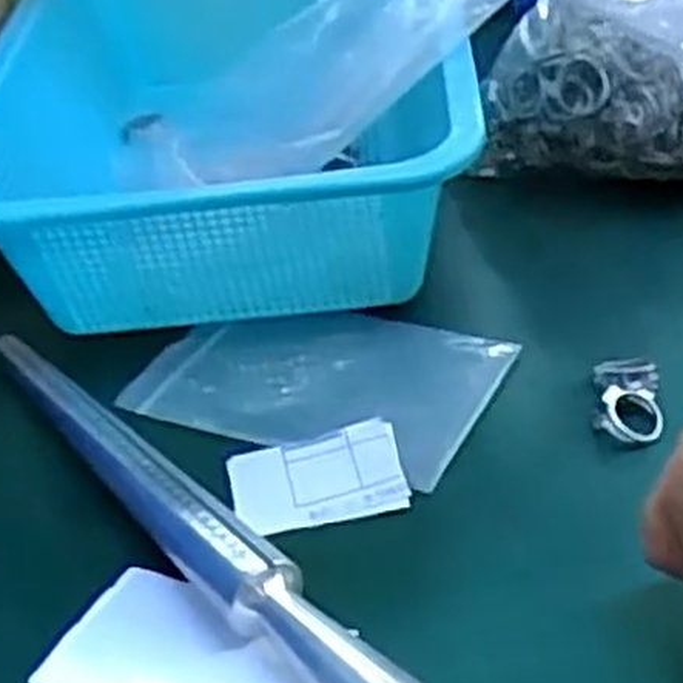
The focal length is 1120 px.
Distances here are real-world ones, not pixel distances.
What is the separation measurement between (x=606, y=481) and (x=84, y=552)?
16.5cm

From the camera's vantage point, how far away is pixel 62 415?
386 millimetres

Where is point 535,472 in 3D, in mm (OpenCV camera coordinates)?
(63, 42, 355)

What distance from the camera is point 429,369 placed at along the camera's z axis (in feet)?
1.306

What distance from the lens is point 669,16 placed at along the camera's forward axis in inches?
17.60

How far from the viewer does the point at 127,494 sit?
35.2 cm

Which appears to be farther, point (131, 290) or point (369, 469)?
point (131, 290)

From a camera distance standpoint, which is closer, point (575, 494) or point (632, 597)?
point (632, 597)

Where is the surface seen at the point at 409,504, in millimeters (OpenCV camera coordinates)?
(21, 51, 347)

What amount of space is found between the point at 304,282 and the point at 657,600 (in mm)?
181

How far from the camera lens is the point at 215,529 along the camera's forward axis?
0.322m

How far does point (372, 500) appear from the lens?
350 mm

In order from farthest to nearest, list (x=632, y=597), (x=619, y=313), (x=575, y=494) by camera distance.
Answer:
(x=619, y=313) > (x=575, y=494) > (x=632, y=597)

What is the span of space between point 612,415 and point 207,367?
0.492 feet

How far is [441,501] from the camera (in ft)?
1.140

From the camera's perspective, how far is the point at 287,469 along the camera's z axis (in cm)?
36.5

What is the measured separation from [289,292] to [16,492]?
0.120m

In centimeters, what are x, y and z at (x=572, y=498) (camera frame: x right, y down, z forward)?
(7.2, 4.9, 34.4)

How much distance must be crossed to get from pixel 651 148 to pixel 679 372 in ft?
0.390

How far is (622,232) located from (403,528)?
0.191 m

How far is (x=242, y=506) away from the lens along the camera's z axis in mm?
357

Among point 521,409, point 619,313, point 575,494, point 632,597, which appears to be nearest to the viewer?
point 632,597
